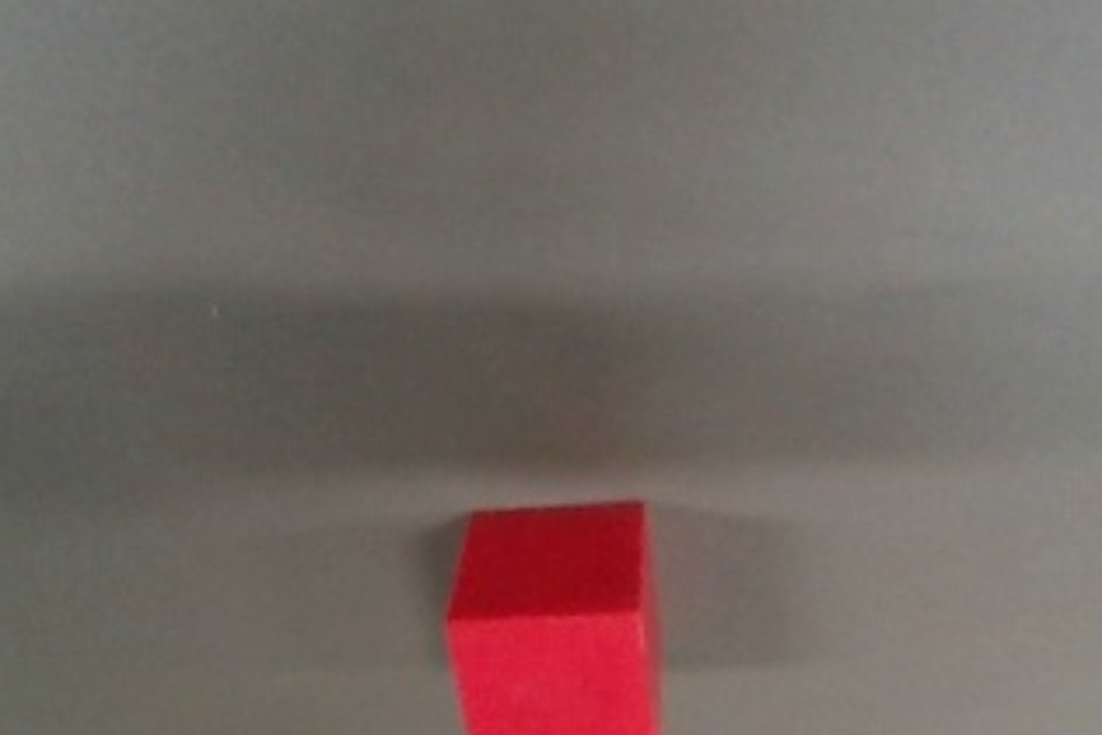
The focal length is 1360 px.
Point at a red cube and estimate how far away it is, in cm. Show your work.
Location: (554, 631)
Edge pixels: (449, 640), (655, 632)
Apparent span = √((655 - 449)² + (640 - 632)²) = 206 px
Actual span ≈ 3.7 cm
Distance from the camera = focal length × actual span / apparent span = 1360 × 3.7 / 206 = 24.4 cm
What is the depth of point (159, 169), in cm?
24.4
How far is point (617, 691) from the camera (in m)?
0.244
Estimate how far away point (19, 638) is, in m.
0.294
